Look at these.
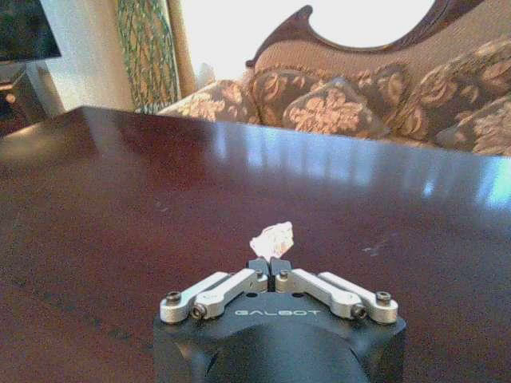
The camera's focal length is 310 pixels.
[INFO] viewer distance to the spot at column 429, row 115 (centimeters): 121
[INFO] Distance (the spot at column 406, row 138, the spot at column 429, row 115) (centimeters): 12
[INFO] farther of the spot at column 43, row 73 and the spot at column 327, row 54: spot at column 43, row 73
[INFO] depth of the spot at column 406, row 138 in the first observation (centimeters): 128
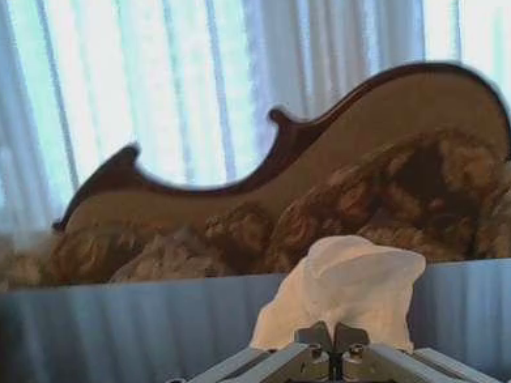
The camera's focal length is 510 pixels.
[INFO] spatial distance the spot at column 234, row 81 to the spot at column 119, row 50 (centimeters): 55
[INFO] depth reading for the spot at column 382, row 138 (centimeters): 168
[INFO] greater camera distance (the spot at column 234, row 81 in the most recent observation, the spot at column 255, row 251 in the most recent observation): spot at column 234, row 81 in the most recent observation
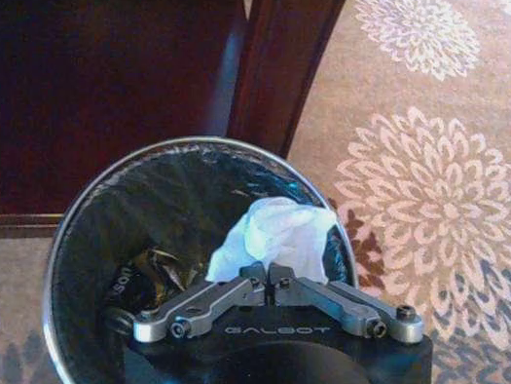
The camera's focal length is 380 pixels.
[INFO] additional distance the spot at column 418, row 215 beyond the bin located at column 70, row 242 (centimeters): 40
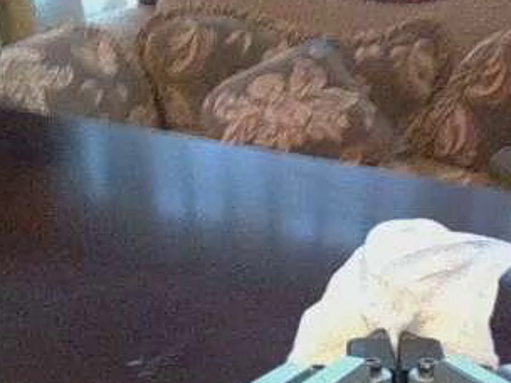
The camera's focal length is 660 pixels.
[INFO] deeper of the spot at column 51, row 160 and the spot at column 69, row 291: spot at column 51, row 160
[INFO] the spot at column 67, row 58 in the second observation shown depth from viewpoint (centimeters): 251
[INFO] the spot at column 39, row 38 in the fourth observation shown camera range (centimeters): 150
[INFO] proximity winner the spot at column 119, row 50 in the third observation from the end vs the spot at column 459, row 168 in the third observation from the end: spot at column 459, row 168 in the third observation from the end
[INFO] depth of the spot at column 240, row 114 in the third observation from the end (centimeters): 244
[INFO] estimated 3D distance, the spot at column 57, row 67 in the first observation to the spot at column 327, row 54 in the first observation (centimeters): 171
